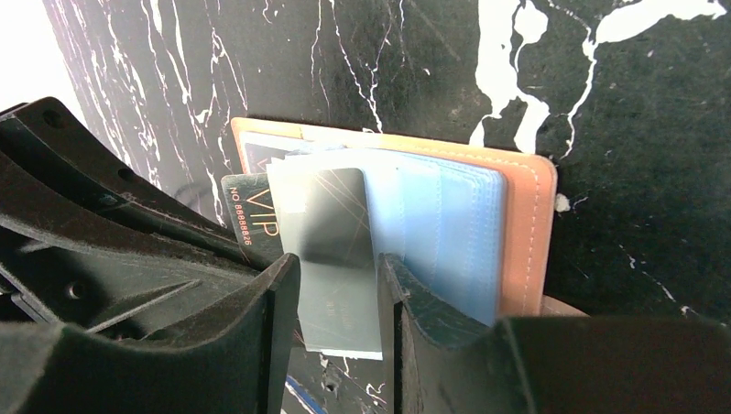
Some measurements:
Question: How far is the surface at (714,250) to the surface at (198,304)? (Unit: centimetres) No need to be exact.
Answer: 16 cm

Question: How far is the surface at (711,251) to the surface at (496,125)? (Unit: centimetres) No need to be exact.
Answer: 5 cm

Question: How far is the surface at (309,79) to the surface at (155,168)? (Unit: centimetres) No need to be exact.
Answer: 27 cm

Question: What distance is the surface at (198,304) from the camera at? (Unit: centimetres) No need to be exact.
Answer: 16 cm

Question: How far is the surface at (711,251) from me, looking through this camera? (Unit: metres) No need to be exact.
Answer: 0.08 m

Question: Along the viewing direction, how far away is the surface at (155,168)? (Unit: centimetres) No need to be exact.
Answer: 36 cm

